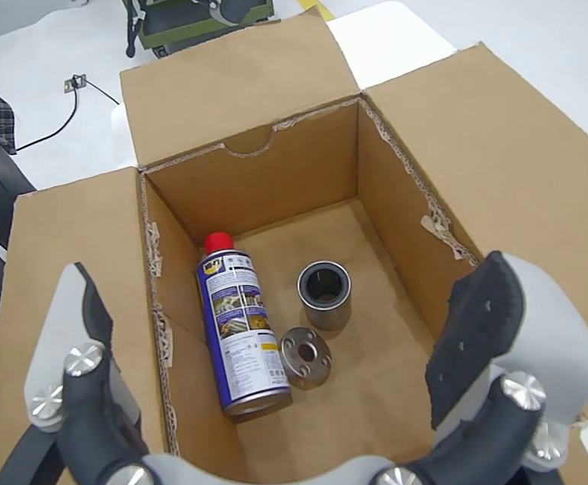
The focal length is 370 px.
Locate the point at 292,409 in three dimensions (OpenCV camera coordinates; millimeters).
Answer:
(-3, 168, 358)

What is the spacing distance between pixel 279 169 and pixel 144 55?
191.9cm

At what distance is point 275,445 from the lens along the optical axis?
1.128 ft

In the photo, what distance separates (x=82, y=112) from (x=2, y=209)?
1.21 metres

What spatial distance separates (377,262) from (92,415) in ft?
1.25

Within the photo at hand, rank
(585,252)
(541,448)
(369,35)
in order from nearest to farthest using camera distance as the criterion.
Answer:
(541,448) < (585,252) < (369,35)

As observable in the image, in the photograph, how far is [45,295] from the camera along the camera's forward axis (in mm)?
273

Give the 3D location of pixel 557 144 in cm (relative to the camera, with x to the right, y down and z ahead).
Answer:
(20.0, -7.5, 27.3)

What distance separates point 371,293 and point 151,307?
0.24 m

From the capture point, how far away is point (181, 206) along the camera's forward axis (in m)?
0.40

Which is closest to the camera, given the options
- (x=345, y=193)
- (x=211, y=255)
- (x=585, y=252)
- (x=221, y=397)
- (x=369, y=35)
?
(x=585, y=252)

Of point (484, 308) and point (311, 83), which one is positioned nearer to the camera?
point (484, 308)

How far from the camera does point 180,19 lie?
173.3cm

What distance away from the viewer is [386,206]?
37.8 centimetres

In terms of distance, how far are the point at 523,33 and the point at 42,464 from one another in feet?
7.12

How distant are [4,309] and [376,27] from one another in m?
0.72

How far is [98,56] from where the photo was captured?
6.534 ft

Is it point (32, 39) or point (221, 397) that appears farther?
point (32, 39)

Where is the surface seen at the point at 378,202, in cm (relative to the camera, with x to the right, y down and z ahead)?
(9.0, -4.3, 39.9)

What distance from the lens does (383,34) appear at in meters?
0.66

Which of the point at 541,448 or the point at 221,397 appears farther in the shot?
the point at 221,397

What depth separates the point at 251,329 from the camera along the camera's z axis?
0.34m

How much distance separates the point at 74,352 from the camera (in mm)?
84
